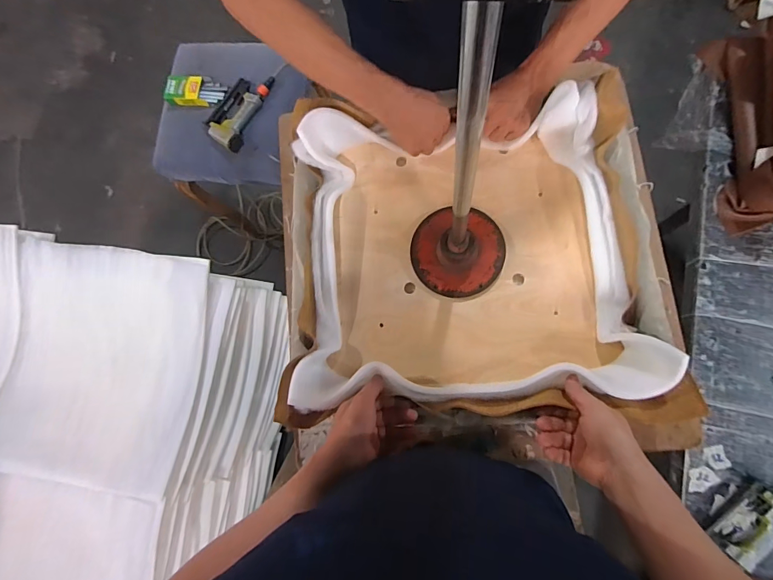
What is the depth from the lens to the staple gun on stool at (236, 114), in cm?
118.1
